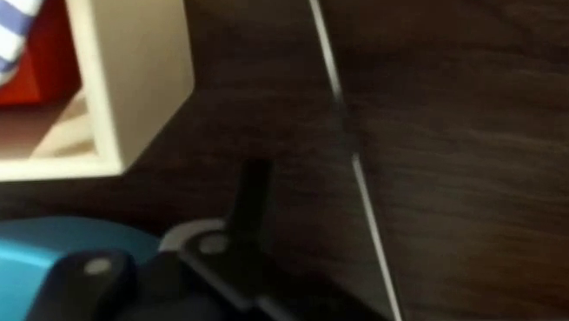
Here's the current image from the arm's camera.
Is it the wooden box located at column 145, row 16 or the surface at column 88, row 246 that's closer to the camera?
the wooden box located at column 145, row 16

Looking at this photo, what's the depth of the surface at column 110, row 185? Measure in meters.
about 0.20m

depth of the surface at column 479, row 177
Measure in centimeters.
about 19cm

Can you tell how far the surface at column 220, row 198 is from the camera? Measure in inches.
about 8in

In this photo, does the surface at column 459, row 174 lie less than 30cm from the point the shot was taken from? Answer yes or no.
yes

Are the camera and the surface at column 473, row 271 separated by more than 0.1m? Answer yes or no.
yes

